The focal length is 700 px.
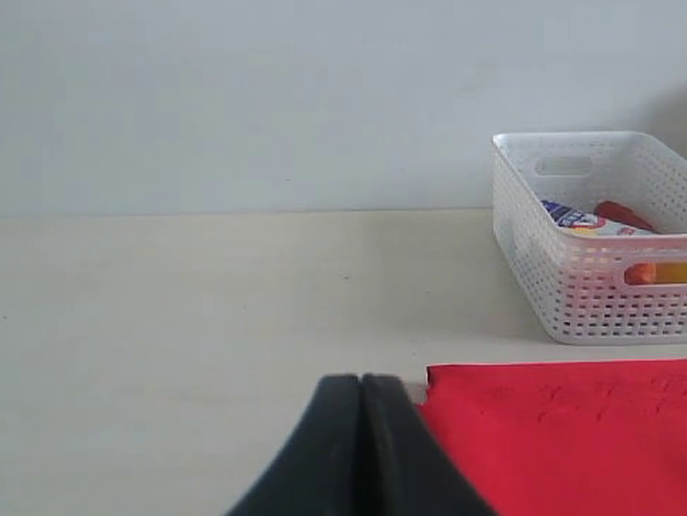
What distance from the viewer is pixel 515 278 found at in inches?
22.15

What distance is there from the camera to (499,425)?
403 mm

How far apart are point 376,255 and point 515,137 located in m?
0.162

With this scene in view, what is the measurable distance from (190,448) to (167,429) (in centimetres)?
2.2

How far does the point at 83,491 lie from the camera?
1.237ft

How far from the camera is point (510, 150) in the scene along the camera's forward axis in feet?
2.034

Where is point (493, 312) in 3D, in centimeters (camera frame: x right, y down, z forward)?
(11.2, 4.1, 52.0)

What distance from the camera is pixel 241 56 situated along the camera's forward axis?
0.601 metres

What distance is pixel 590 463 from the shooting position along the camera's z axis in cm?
37.8

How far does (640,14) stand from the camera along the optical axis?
594 millimetres

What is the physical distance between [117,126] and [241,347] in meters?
0.264

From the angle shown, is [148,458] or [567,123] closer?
[148,458]

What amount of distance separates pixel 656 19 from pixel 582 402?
0.363 metres

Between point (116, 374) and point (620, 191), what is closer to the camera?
point (116, 374)

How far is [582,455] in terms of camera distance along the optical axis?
1.257 feet

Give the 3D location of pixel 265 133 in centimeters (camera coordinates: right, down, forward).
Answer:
(-7.1, -11.4, 63.8)

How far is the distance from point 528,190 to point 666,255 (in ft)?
0.348

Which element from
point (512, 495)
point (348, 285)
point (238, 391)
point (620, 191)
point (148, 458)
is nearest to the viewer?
point (512, 495)

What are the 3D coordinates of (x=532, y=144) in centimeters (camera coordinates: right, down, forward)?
(16.8, -10.1, 61.8)

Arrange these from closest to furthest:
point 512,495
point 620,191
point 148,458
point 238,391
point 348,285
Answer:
point 512,495
point 148,458
point 238,391
point 348,285
point 620,191

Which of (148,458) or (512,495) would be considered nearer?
(512,495)

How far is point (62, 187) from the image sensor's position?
0.659 meters

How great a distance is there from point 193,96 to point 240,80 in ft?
0.145
